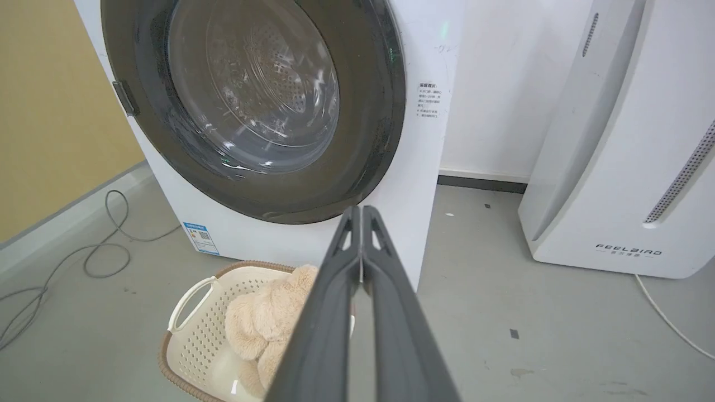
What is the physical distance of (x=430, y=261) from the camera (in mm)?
756

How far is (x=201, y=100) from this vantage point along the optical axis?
0.51 m

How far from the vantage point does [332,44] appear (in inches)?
13.65

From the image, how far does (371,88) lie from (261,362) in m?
0.48

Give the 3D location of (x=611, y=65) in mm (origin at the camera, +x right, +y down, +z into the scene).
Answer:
(448, -233, 459)

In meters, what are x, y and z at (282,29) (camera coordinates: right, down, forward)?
(-0.107, -0.247, 0.399)

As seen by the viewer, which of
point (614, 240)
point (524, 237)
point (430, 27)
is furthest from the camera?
point (524, 237)

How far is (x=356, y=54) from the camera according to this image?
0.34 metres

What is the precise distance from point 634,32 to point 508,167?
1.820ft

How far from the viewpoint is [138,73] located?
44.4cm

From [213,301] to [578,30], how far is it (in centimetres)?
106.6

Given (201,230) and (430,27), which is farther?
(201,230)

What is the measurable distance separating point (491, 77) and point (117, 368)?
1162mm

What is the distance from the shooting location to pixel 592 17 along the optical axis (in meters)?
0.52

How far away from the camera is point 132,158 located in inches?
42.84

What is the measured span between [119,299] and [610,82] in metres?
1.18

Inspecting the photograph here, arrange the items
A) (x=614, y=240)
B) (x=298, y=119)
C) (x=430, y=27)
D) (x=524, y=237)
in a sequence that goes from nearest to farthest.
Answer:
(x=430, y=27)
(x=298, y=119)
(x=614, y=240)
(x=524, y=237)

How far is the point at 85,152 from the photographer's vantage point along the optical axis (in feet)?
3.04

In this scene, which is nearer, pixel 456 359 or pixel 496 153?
pixel 456 359

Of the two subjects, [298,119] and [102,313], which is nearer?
[298,119]

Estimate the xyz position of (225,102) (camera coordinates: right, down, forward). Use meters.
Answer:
(-0.242, -0.178, 0.508)

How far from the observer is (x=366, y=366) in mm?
544

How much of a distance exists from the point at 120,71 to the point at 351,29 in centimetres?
40.2
